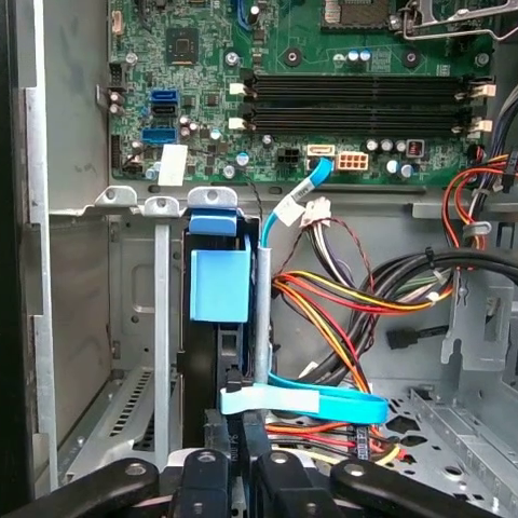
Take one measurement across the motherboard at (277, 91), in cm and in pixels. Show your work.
Actual span ≈ 23.6 cm
Edges: (109, 89), (493, 94)
Span in pixels = √((493 − 109)² + (94 − 89)²) = 384 px
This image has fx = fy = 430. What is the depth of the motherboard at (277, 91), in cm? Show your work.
Depth = focal length × actual span / span in pixels = 430 × 23.6 / 384 = 26.4 cm
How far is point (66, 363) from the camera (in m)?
0.220
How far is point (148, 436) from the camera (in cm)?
21.4
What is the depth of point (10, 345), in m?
0.144
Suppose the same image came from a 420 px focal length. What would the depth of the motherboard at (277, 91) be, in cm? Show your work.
Depth = focal length × actual span / span in pixels = 420 × 23.6 / 384 = 25.8 cm
